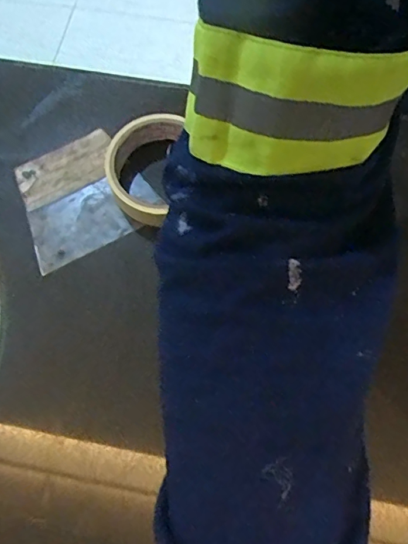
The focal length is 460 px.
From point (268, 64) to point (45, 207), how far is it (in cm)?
26.4

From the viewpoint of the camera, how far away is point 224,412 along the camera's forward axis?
170mm

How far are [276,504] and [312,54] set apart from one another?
0.153m

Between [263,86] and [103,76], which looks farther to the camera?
[103,76]

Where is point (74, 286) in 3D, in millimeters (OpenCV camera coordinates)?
(-100, 11, 358)

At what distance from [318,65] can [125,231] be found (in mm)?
240

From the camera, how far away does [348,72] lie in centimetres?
16.1

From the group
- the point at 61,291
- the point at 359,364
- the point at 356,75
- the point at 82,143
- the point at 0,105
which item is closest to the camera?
the point at 356,75

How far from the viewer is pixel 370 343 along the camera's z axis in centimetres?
19.0

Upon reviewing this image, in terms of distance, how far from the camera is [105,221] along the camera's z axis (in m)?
0.376

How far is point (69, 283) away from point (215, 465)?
0.230 meters

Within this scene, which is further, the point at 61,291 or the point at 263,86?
the point at 61,291

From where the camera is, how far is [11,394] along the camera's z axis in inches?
13.19

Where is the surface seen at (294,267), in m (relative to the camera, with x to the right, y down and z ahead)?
(0.036, -0.002, 0.185)

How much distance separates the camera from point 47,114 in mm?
419

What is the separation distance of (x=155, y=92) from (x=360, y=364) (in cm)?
32.8

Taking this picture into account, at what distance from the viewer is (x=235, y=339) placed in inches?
7.14

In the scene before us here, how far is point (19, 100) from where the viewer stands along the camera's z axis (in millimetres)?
458

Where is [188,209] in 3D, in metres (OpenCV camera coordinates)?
(-0.007, -0.027, 0.202)

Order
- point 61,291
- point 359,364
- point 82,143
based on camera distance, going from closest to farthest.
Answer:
1. point 359,364
2. point 61,291
3. point 82,143

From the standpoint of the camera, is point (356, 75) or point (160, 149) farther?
point (160, 149)

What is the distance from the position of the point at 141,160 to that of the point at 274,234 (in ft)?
0.780

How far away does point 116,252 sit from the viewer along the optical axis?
36.7cm
